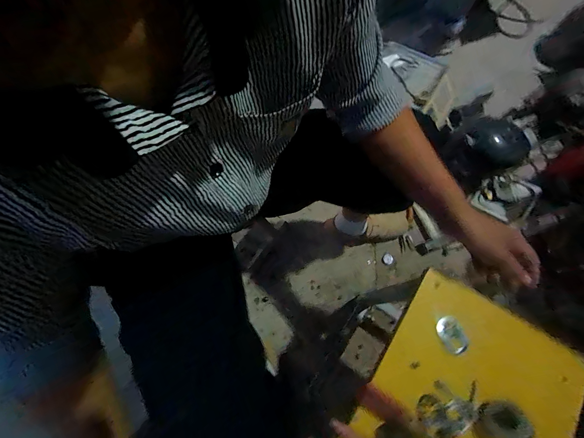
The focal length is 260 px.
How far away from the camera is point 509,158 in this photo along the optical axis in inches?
28.59

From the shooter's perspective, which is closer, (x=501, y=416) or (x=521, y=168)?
(x=501, y=416)

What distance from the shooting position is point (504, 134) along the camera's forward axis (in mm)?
726

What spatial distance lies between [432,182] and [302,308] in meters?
0.525

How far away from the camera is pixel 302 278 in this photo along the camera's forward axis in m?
0.792

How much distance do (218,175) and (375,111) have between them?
0.728 ft

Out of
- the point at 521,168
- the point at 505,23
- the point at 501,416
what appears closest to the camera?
the point at 501,416

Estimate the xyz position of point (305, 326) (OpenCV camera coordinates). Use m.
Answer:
(0.038, 0.295, 0.728)

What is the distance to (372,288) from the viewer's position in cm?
76.9

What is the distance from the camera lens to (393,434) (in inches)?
12.29

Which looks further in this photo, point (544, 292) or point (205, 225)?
point (544, 292)

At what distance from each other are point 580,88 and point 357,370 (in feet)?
3.576

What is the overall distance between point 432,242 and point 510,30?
1029 millimetres

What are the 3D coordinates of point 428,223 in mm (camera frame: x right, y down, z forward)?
(416, 13, 803)

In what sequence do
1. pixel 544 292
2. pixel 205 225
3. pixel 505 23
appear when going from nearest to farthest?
pixel 205 225, pixel 544 292, pixel 505 23

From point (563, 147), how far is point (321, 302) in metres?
0.985

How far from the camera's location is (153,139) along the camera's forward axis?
0.156 metres

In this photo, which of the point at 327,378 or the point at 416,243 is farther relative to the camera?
the point at 416,243

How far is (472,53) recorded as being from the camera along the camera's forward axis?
96.9 cm

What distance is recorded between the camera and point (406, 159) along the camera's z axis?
37.5 cm

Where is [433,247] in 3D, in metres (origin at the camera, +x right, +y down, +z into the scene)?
(0.430, 0.087, 0.801)

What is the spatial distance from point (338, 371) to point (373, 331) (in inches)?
6.02

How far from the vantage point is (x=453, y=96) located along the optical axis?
93.9cm
